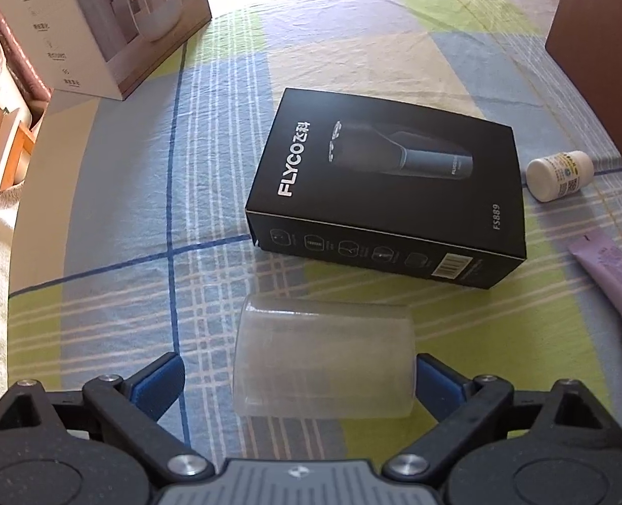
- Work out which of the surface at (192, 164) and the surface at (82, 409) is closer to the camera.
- The surface at (82, 409)
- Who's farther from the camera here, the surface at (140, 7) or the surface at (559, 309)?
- The surface at (140, 7)
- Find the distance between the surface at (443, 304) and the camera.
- 18.1 centimetres
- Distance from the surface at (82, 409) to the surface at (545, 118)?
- 32.2 centimetres
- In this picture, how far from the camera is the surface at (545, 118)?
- 23.6 centimetres
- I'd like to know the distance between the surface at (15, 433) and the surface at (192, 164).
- 19.7 centimetres
